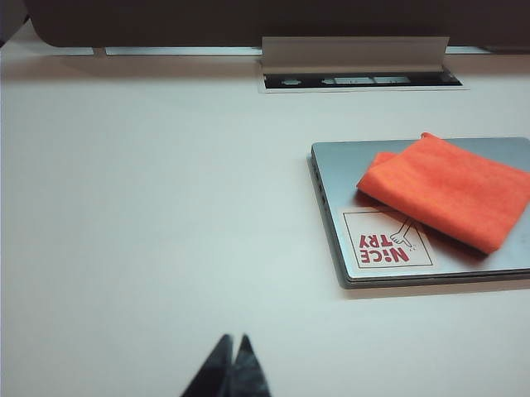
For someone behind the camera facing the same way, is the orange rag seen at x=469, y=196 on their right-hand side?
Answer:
yes
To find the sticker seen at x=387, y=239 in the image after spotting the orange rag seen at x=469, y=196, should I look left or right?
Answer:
left
